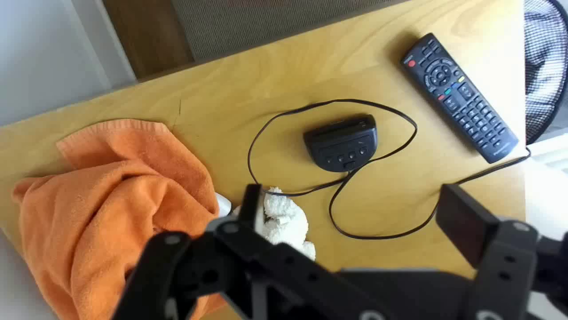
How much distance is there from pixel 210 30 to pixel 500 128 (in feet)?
3.259

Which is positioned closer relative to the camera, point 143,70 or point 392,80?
point 392,80

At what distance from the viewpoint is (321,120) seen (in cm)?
46.3

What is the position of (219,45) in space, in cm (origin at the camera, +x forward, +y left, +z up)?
(117.3, 24.0, 41.9)

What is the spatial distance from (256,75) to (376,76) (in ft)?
0.532

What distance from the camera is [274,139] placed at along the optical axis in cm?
47.1

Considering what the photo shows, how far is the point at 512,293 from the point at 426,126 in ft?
1.409

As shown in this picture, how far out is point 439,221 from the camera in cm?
15.9

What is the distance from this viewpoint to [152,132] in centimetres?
44.7

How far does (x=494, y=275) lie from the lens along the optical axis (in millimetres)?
84

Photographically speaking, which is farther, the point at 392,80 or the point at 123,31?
the point at 123,31

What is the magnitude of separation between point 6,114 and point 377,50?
0.703 m

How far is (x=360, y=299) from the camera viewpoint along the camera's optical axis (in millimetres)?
74

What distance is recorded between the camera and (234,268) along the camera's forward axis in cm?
11.4

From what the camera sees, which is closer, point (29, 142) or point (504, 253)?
point (504, 253)

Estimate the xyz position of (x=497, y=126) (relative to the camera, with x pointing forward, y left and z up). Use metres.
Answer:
(0.453, -0.294, 0.049)

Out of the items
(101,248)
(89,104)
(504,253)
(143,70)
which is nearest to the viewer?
(504,253)

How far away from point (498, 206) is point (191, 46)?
1.058 m

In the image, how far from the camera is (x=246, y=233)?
0.113m

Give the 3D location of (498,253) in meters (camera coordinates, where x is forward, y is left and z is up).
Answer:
(0.094, -0.061, -0.026)

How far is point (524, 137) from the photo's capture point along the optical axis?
484mm

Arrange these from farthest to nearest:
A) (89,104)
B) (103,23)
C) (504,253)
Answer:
(103,23)
(89,104)
(504,253)

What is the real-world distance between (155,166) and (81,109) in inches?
4.79
